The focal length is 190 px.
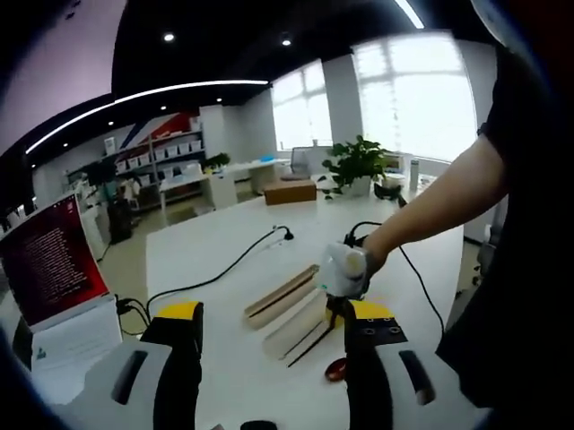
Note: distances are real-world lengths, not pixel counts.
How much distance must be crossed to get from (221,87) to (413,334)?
19.341 ft

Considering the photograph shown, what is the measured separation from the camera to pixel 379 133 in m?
2.23

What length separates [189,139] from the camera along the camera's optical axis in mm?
4713

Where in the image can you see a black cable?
(226,270)

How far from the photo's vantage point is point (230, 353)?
294 millimetres

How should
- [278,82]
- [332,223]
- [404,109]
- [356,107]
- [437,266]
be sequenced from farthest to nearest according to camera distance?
[278,82]
[356,107]
[404,109]
[332,223]
[437,266]

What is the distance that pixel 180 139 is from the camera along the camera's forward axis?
458.4 centimetres

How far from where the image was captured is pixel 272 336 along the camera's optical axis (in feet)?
1.09

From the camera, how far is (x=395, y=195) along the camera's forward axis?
1.00 meters

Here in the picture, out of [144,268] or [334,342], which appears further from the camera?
[144,268]

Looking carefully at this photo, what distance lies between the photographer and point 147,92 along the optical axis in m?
2.61

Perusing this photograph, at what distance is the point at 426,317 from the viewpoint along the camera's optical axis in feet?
0.93

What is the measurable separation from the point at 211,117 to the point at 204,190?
305.1cm

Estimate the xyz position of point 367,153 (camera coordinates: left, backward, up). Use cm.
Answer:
(-51.9, -100.6, 37.5)

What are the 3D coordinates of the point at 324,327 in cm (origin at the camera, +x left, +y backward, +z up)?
(-9.1, -33.8, -23.1)

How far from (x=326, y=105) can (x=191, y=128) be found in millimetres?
3921

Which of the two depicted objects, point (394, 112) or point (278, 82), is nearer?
point (394, 112)

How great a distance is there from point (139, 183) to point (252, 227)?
5.11 meters

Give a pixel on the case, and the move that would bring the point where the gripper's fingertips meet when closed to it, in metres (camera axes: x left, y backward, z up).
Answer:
(282, 300), offset (-0.008, -0.289, -0.147)
